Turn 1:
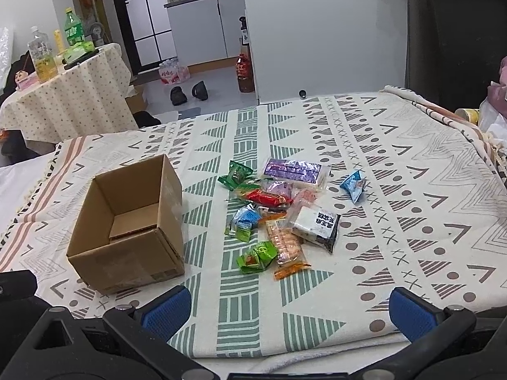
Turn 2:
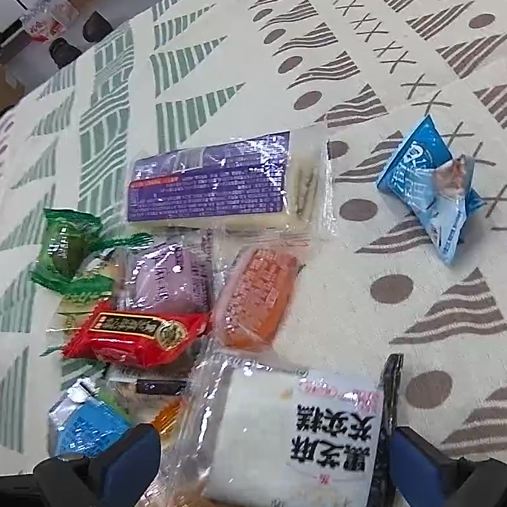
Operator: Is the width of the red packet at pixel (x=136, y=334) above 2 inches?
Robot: No.
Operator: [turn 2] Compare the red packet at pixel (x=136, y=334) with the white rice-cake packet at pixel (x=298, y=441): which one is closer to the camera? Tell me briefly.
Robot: That would be the white rice-cake packet.
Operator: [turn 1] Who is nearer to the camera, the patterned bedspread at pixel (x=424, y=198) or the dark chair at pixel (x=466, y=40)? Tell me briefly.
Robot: I'd say the patterned bedspread.
